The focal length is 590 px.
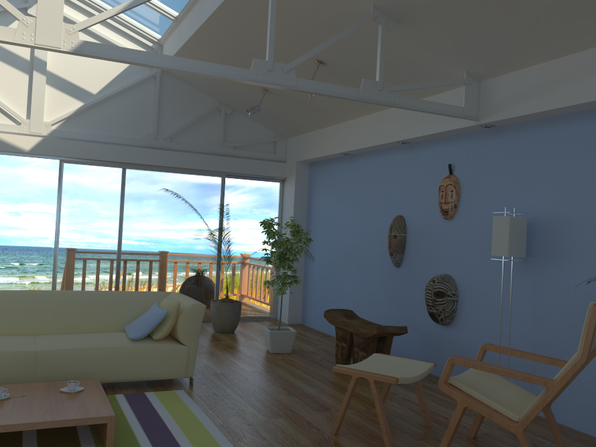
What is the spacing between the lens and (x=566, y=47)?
3.93 metres

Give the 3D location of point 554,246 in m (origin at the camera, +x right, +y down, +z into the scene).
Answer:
(1.86, 0.17, 4.27)

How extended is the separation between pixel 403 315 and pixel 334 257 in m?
1.60

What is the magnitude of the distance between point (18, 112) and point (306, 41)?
3.76 m

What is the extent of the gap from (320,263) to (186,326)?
3220 mm

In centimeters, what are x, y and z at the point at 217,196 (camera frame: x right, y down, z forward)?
(-108, -36, 800)

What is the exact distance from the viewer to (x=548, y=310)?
4.29m

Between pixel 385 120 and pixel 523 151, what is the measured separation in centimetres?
179

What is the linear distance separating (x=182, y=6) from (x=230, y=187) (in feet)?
8.32

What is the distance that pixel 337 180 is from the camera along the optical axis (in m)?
7.37

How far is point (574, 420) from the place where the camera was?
13.3 feet

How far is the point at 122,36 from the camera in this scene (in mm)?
7496

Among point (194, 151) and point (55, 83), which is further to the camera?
point (194, 151)

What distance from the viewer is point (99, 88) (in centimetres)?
739

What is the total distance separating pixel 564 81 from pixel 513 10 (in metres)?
0.64

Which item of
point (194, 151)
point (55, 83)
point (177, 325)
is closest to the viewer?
point (177, 325)

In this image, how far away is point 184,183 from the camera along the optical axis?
7808 mm

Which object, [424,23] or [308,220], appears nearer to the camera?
[424,23]

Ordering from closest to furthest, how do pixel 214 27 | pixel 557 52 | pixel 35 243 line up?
pixel 557 52 → pixel 214 27 → pixel 35 243

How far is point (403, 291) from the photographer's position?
5970 mm

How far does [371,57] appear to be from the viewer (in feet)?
16.8

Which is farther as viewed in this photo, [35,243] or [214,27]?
[35,243]

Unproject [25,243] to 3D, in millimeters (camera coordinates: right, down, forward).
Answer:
(-5902, 435, 13066)
